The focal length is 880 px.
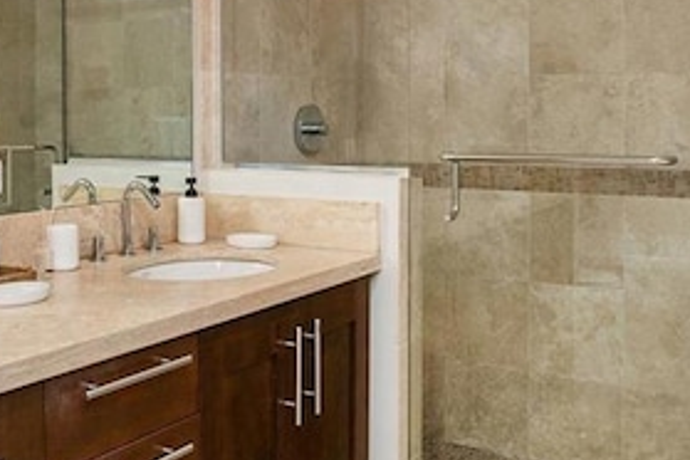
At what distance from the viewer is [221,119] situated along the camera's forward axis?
2.67m

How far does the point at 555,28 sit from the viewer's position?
117 inches

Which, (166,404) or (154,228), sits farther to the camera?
(154,228)

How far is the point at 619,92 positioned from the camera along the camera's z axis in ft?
9.63

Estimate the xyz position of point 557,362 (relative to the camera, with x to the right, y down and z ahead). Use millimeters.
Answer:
(682, 421, 3040)

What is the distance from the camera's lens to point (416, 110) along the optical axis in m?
3.18

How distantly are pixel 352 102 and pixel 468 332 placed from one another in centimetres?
93

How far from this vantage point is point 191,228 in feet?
8.18

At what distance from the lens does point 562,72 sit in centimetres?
300

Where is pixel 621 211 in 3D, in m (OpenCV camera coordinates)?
(0.88, -0.07, 2.96)

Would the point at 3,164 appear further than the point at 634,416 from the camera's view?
No

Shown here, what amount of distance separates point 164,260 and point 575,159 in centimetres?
146

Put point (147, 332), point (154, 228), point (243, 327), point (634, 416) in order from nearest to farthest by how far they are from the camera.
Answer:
point (147, 332) → point (243, 327) → point (154, 228) → point (634, 416)

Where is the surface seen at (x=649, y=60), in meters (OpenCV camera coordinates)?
(0.95, -0.55, 2.87)

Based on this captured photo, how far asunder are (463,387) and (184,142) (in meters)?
1.11

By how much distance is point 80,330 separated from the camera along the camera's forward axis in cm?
147

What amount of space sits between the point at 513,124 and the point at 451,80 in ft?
0.88

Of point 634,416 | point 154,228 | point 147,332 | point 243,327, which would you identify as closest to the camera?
point 147,332

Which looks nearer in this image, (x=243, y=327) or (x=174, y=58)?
(x=243, y=327)

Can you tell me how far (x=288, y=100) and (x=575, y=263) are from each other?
109 centimetres

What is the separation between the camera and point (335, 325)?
218cm

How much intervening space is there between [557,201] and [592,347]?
0.48 meters

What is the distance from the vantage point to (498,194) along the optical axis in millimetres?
2985
